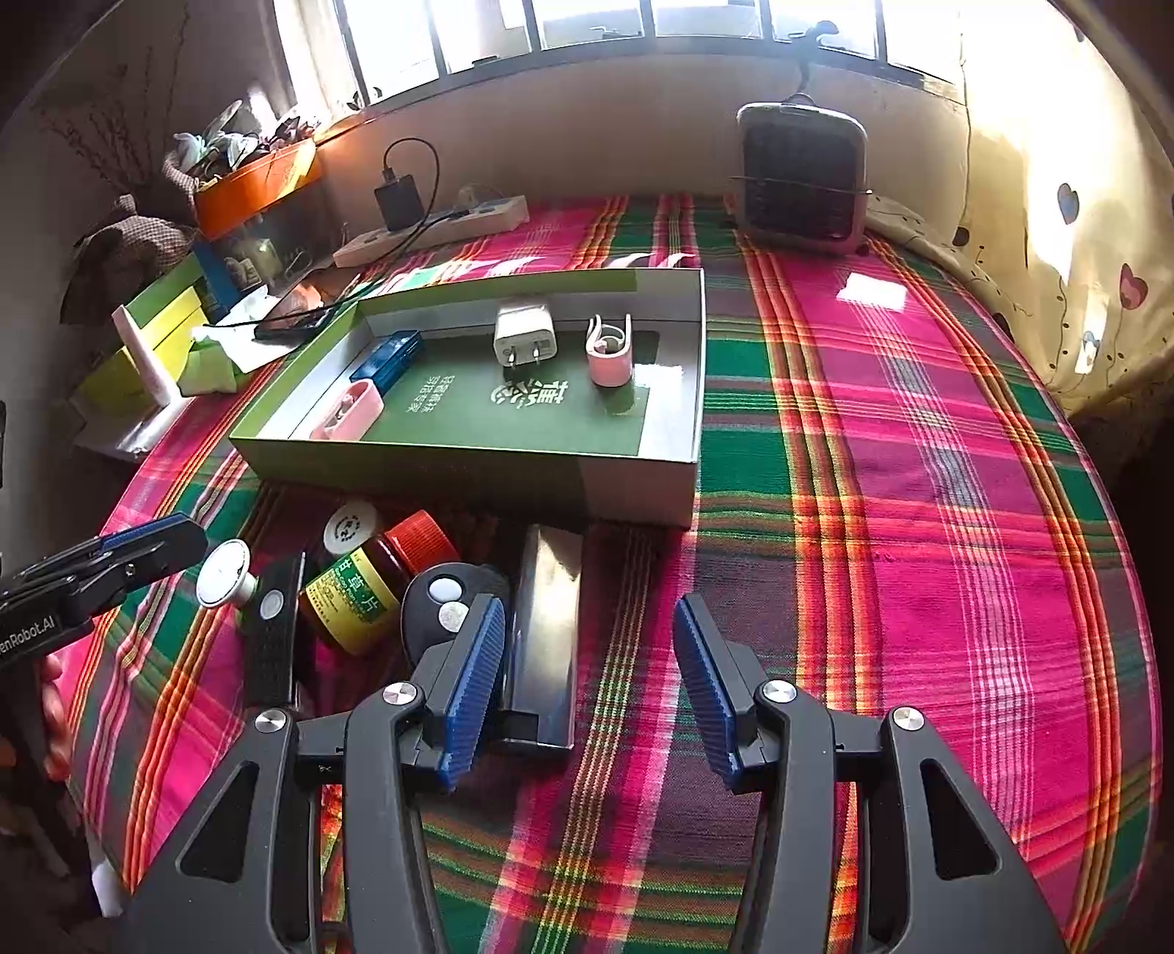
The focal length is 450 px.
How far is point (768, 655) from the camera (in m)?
0.127
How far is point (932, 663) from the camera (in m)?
0.110
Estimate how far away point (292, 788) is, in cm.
5.1
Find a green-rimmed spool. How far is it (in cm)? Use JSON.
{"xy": [223, 573], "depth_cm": 14.1}
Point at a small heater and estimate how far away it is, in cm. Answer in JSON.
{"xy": [803, 172], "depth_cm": 26.1}
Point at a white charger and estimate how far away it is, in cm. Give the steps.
Location: (523, 335)
Edge pixels: (494, 340), (554, 330)
Size in the image = sqrt((554 - 494)^2 + (340 - 330)^2) = 61 px
Actual size: about 3.3 cm
Distance = focal length * actual size / size in the image = 450 * 3.3 / 61 = 24.3 cm
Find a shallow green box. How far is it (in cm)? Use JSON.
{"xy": [469, 470], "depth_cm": 16.4}
